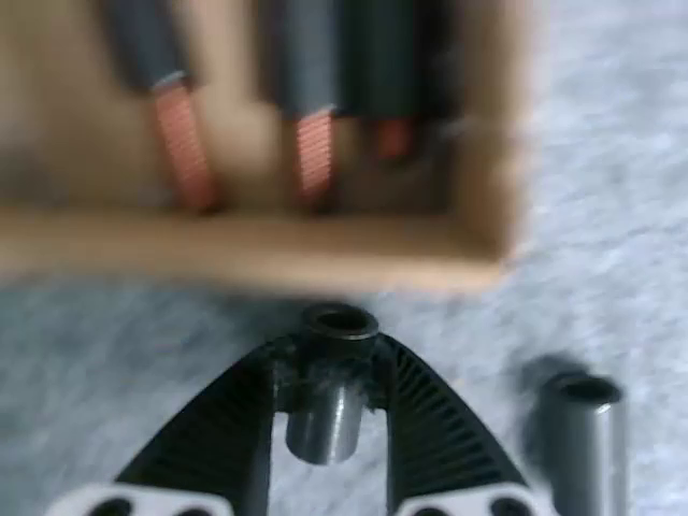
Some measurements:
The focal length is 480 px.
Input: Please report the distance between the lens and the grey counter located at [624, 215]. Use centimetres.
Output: approximately 11.5 centimetres
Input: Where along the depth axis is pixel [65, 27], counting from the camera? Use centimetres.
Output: approximately 11.1 centimetres
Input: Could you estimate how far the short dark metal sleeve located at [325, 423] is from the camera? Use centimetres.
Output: approximately 10.6 centimetres
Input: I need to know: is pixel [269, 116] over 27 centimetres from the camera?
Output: no
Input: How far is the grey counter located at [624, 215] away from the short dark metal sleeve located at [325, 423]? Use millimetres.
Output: approximately 84 millimetres
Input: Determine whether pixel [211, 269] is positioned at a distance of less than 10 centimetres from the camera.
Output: yes
